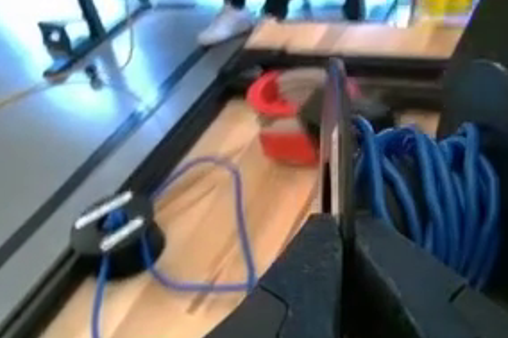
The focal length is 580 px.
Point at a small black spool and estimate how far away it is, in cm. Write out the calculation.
Location: (95, 242)
Edges: (77, 258), (154, 219)
Size in the image = √((154 - 77)² + (258 - 219)²) = 86 px
True size ≈ 6.5 cm
Distance = focal length × true size / size in the image = 580 × 6.5 / 86 = 43.8 cm
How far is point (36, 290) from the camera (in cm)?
43.4
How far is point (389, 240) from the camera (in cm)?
9.1
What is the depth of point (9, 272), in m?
1.82
